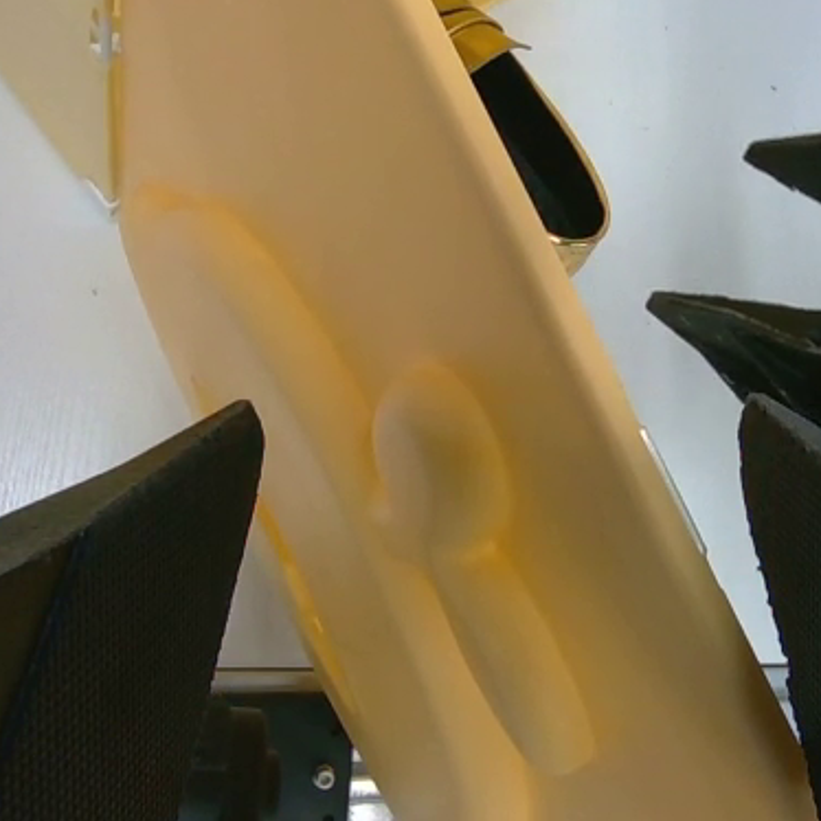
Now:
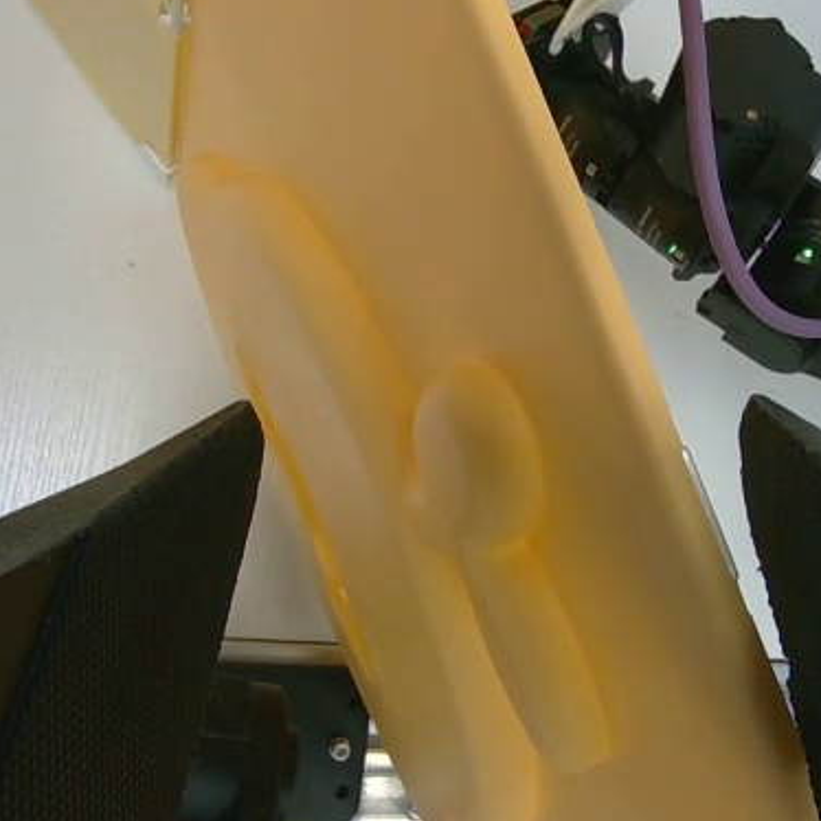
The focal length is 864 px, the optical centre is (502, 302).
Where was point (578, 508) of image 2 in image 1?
[528, 499]
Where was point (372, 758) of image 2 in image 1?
[356, 785]
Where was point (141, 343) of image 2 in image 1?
[105, 372]
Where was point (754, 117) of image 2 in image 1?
moved
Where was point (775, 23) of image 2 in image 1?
moved
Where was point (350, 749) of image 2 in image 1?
[334, 777]
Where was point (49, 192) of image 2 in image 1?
[8, 223]
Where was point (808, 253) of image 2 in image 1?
moved
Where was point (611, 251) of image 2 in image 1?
[575, 266]
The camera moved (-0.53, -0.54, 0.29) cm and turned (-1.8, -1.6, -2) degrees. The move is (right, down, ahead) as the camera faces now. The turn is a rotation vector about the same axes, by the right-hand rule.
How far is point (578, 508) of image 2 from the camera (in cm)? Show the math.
In image 1: (528, 499)
Lens distortion: small
With the camera's turn undone = (528, 499) rotated by (1.8, 1.6, 2) degrees = (546, 472)
Disparity in y = 472 − 508 = -36 px
Pixels from centre = 472 − 302 = 170 px
Depth = (focal length × move down − pixels from centre × move ahead) / disparity = (864 × (-0.54) − 170 × 0.29) / (-36) = (-466.56 − 49.3) / (-36) = -515.86 / (-36) = 14.3 cm
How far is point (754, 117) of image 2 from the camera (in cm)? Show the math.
In image 1: it moved, so can't triangulate
Estimated depth ≈ 32.2 cm
